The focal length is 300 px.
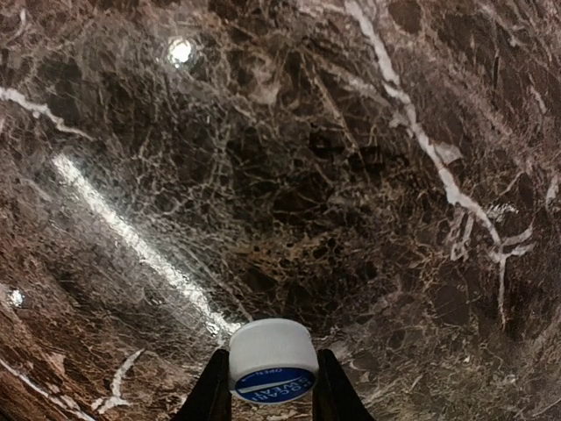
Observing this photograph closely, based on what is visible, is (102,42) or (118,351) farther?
(118,351)

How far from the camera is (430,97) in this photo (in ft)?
0.336

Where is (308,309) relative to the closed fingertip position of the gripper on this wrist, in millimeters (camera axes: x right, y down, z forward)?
(15, -12, 24)

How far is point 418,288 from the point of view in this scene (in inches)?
4.57

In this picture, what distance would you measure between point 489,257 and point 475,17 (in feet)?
0.367

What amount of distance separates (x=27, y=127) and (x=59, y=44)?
1.61 inches

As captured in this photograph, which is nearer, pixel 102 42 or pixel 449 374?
pixel 102 42

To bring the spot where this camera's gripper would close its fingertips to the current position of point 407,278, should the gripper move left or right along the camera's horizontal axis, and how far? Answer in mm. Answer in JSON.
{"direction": "right", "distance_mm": 56}

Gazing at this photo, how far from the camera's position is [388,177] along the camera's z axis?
10.8cm

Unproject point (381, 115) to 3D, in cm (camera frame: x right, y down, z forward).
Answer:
(4.1, -3.6, 10.4)

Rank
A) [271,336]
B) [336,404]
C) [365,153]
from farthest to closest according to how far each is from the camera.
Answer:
1. [365,153]
2. [271,336]
3. [336,404]

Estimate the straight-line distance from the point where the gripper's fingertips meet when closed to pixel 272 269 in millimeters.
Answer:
36

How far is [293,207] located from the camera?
4.33 inches

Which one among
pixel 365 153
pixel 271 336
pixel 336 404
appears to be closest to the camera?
pixel 336 404

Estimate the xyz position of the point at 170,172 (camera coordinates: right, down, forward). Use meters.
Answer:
(-0.038, -0.015, 0.108)

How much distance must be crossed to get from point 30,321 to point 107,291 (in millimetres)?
65

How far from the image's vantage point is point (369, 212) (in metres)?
0.110

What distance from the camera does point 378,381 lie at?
125mm

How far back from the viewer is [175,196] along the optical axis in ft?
0.358

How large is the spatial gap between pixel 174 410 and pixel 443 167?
0.566ft

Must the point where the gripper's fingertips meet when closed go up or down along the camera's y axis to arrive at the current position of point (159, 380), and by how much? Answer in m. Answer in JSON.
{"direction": "down", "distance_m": 0.031}

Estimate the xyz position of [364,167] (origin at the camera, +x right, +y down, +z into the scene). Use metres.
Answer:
(0.034, -0.016, 0.107)

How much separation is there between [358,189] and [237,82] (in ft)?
0.197

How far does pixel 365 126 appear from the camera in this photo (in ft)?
0.344

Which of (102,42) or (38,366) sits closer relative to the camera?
(102,42)

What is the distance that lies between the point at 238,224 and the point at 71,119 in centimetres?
8.5

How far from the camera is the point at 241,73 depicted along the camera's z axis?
10.1cm
